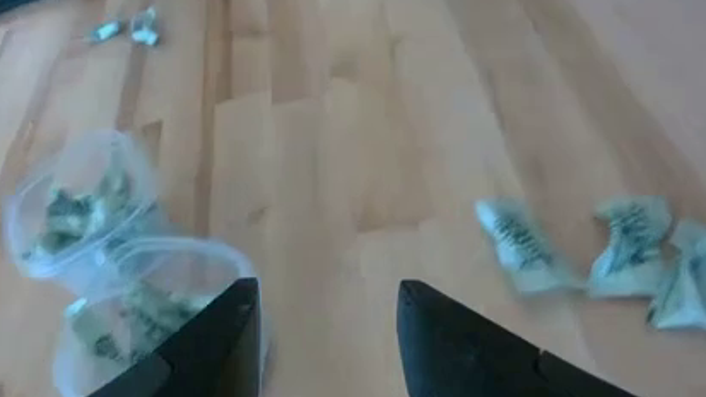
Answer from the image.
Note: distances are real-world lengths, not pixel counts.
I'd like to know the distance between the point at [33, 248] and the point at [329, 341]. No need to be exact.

0.16m

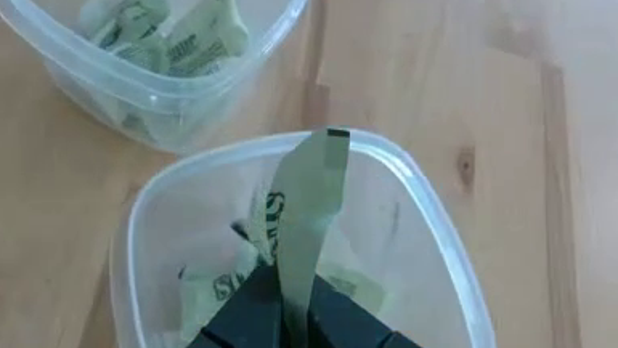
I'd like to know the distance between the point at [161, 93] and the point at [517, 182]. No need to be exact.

0.16m

